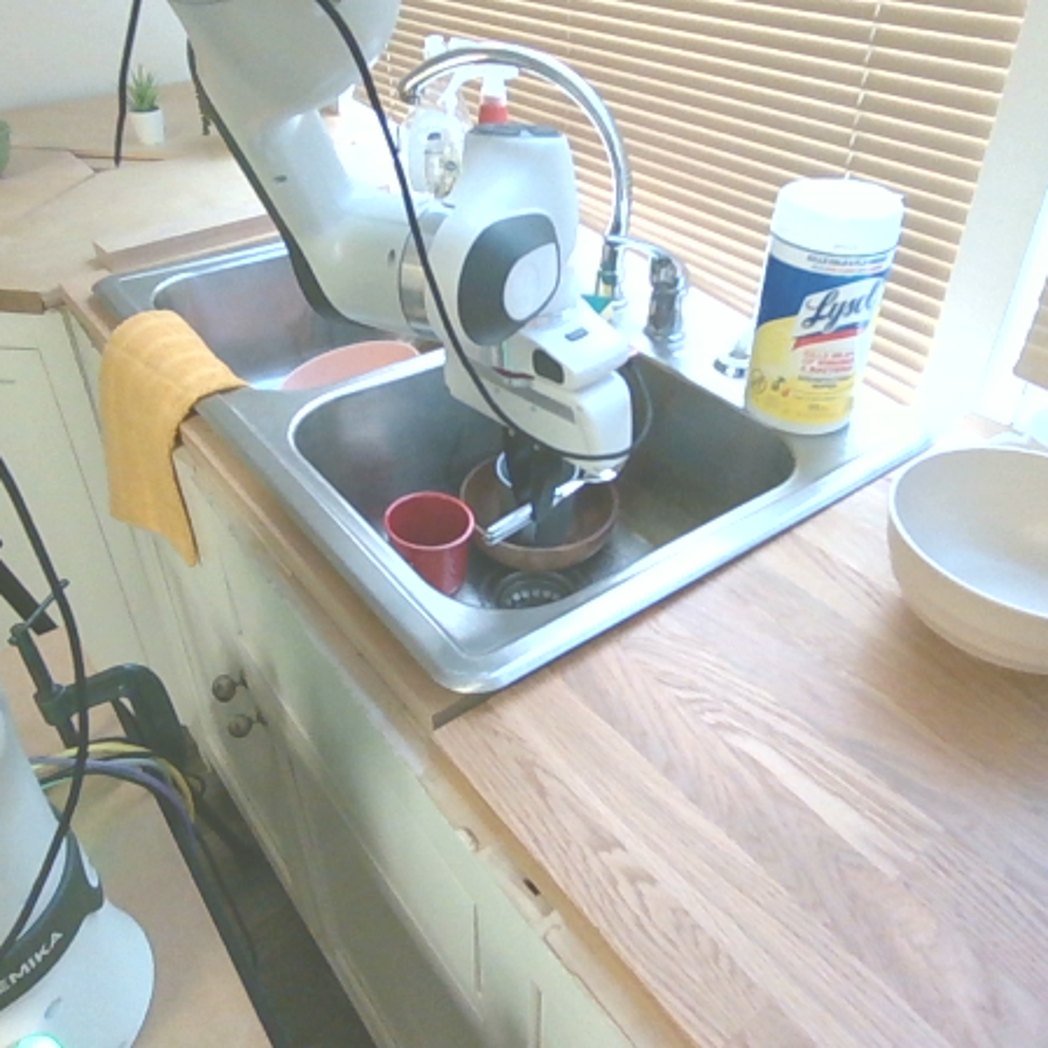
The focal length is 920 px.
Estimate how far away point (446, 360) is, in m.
0.82
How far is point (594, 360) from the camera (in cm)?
68.0
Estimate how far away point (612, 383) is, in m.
0.70
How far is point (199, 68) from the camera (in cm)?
47.4
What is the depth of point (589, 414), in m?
0.69
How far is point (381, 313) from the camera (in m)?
0.63
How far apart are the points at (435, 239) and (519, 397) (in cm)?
20.2
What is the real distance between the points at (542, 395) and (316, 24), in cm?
37.3
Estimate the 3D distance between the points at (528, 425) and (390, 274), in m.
0.21
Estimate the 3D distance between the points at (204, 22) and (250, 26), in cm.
2.3
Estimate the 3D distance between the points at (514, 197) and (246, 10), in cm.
24.3
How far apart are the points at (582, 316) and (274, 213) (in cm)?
24.0
